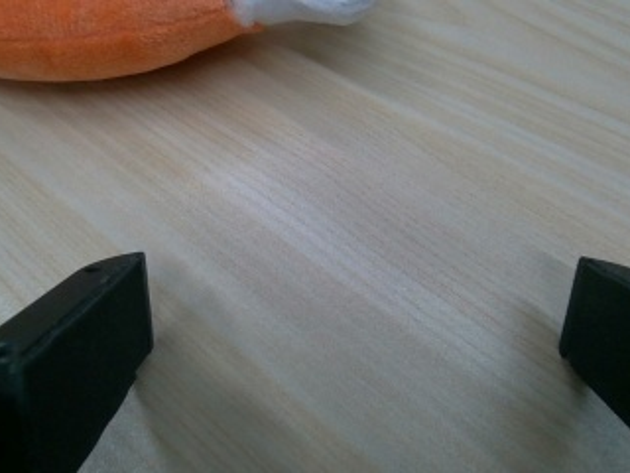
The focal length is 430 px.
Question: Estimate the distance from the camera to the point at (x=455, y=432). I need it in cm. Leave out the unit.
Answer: 9.0

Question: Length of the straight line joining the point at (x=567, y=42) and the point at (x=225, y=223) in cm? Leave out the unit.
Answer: 12.6

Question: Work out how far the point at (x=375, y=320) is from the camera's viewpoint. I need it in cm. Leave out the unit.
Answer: 10.0

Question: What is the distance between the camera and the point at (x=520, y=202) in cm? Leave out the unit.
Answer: 11.4

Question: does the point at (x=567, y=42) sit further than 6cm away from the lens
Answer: yes

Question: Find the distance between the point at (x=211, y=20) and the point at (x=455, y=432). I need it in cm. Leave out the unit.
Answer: 11.4

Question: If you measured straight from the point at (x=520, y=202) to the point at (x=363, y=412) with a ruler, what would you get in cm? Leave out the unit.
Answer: 6.9

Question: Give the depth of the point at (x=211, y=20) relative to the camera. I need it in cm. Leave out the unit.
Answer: 11.0

